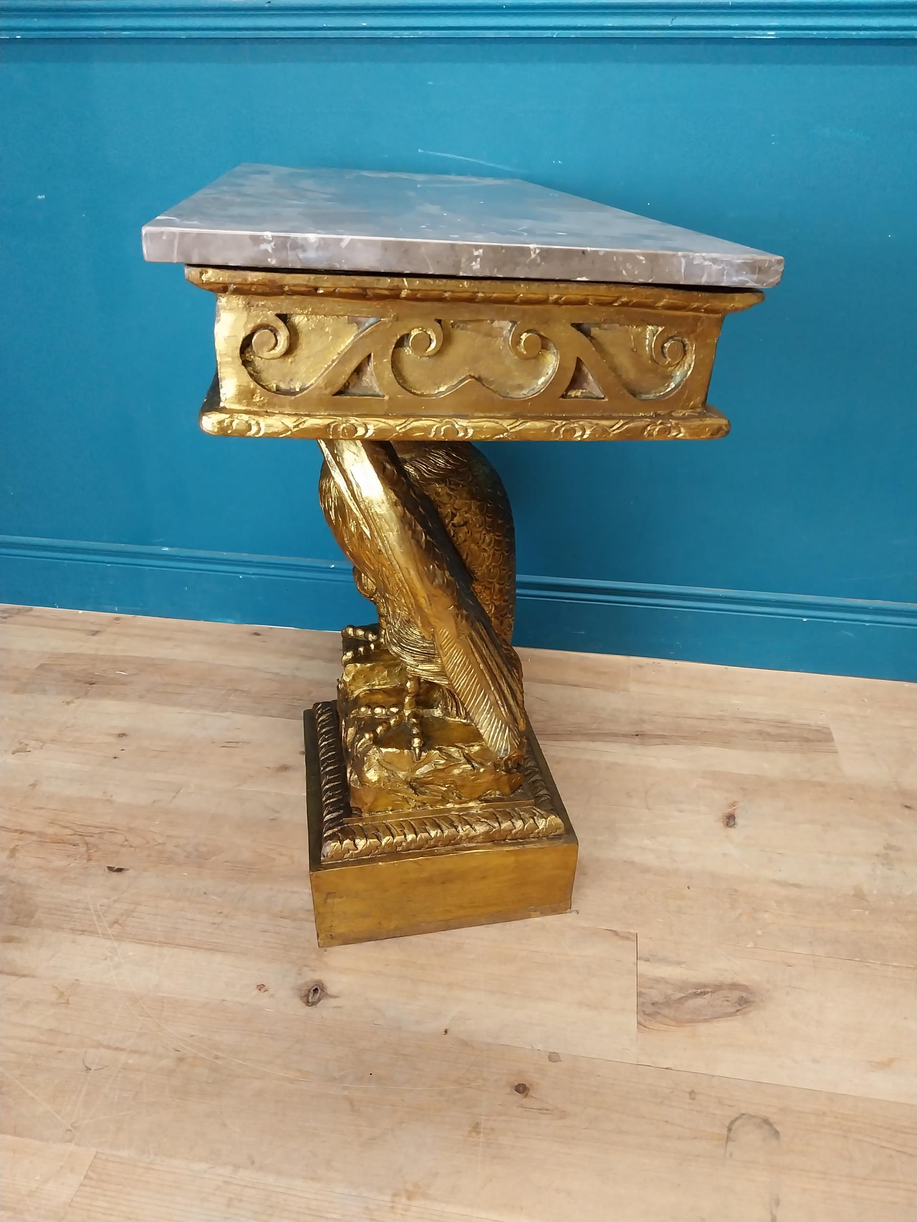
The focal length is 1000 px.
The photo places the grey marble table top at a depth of 73 cm.
